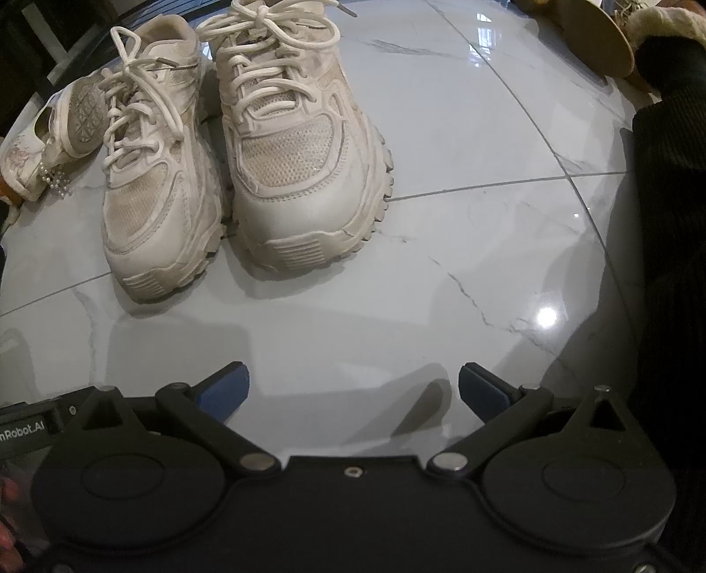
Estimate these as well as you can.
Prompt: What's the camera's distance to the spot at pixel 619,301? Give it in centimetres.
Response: 15.5

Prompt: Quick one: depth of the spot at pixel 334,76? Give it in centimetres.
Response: 15.7

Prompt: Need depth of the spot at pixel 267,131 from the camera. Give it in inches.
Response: 5.4

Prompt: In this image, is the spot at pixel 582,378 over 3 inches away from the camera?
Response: yes

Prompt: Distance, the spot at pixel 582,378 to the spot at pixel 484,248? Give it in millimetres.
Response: 93

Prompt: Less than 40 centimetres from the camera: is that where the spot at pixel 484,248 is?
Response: yes

